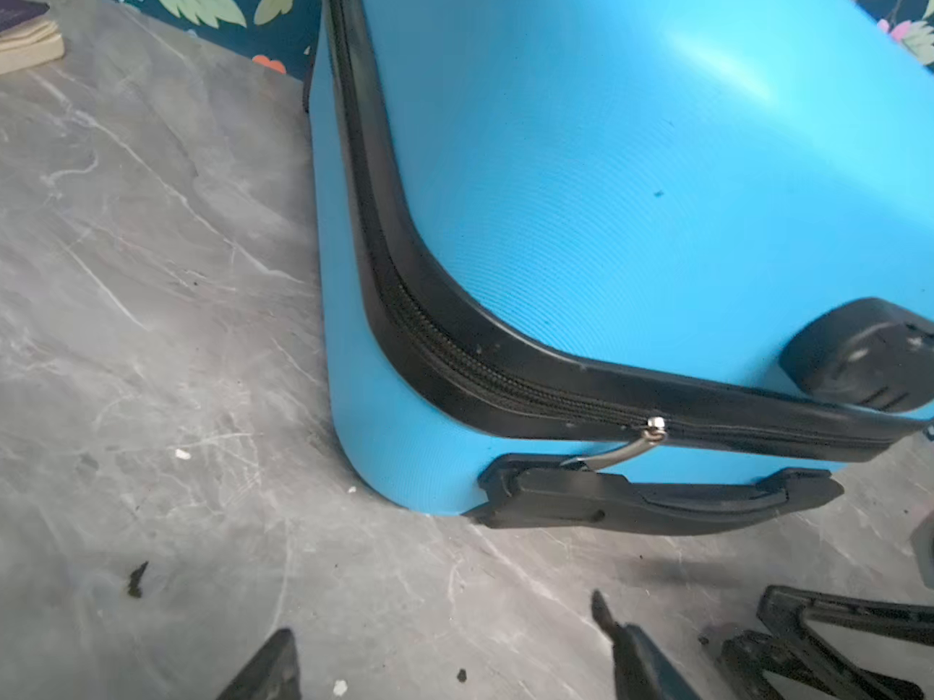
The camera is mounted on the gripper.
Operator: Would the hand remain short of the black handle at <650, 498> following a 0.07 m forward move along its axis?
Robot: Yep.
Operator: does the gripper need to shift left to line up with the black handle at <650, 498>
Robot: Nope.
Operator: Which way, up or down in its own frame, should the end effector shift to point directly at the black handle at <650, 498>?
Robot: Down.
